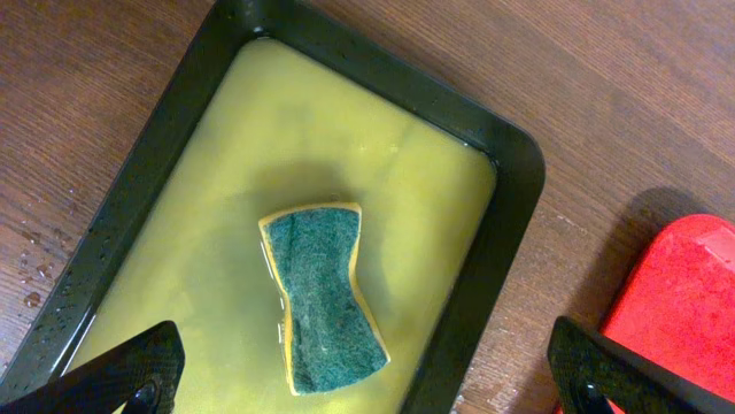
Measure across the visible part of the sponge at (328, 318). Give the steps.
Real span ≈ 9.2 cm
Edges: (307, 205), (341, 386)
Span in the image = √((341 − 307)² + (386 − 205)²) = 184 px
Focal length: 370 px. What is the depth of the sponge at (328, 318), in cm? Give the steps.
Distance = focal length × real span ÷ span in the image = 370 × 9.2 ÷ 184 = 18.5 cm
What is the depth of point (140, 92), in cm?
20.2
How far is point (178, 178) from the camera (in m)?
0.20
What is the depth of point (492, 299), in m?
0.19
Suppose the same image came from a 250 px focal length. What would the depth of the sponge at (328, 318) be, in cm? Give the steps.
Distance = focal length × real span ÷ span in the image = 250 × 9.2 ÷ 184 = 12.5 cm
